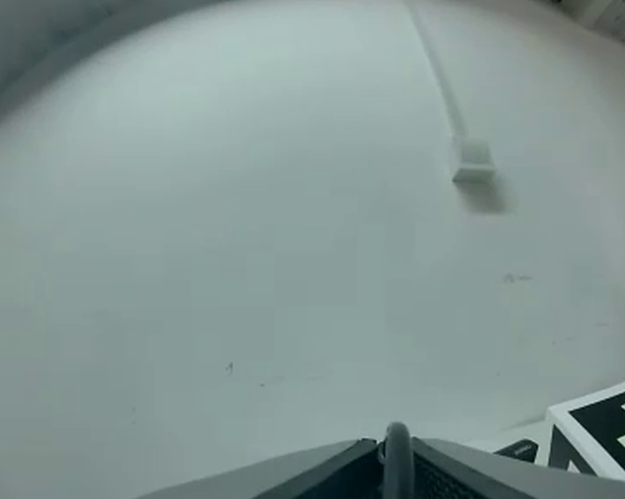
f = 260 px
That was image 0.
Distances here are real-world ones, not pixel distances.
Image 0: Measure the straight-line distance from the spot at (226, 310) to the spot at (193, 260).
124 millimeters
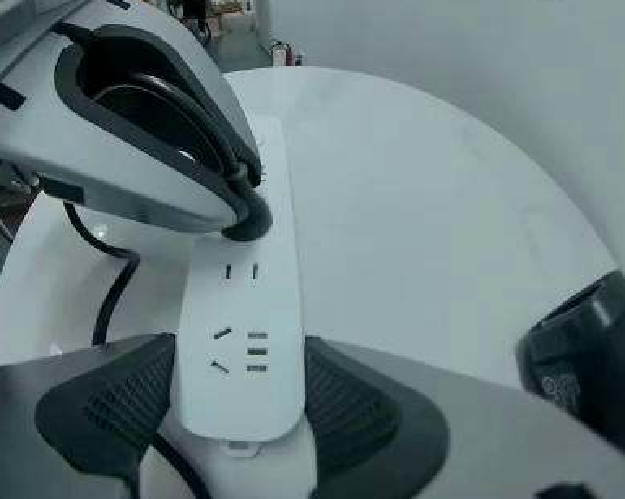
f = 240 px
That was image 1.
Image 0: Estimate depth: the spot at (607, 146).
514 millimeters
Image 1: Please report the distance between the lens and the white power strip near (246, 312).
97 millimeters
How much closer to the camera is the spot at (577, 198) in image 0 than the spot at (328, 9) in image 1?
255 millimeters
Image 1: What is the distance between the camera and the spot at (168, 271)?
135 millimeters
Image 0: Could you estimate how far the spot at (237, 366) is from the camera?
453 millimeters
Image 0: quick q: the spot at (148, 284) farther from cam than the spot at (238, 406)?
yes
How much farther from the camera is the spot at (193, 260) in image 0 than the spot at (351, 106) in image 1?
265 millimeters
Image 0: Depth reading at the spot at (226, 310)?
487 millimeters
